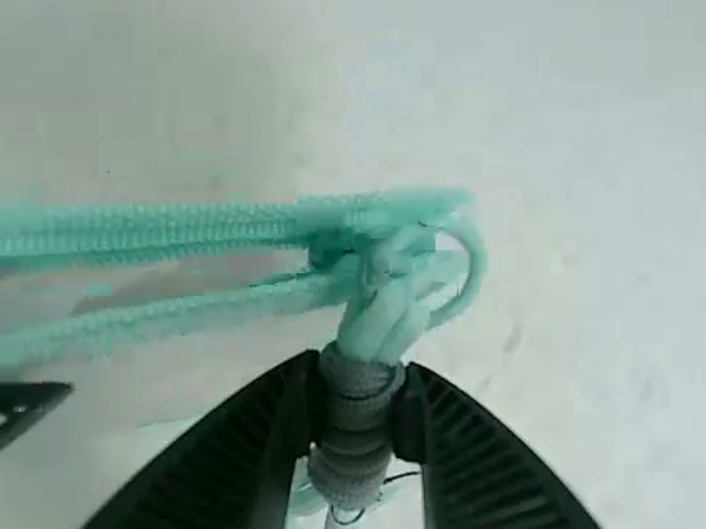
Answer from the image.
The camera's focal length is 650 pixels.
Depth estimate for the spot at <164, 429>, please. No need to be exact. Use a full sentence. From where the picture was taken, the spot at <164, 429> is about 305 mm away.
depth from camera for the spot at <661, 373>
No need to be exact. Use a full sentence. The distance from the camera to the spot at <661, 373> comes out to 339 mm.
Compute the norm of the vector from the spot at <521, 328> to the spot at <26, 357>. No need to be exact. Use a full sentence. The distance of the spot at <521, 328> from the spot at <26, 357> is about 235 mm.
